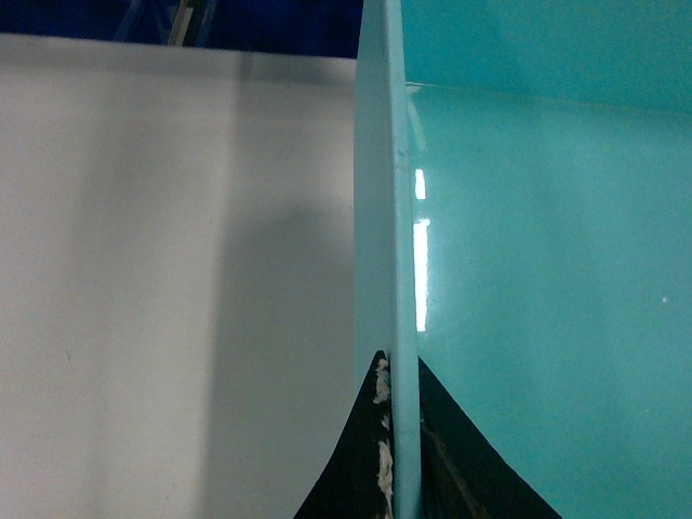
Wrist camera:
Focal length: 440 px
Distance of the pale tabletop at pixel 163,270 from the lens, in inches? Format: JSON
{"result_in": 11.1}
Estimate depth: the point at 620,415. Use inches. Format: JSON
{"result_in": 7.0}
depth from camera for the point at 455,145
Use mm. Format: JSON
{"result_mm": 201}
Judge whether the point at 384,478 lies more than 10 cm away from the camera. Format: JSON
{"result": false}
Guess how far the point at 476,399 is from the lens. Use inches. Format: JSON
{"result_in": 6.7}
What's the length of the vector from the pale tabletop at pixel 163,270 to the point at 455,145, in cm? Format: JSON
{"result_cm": 19.6}
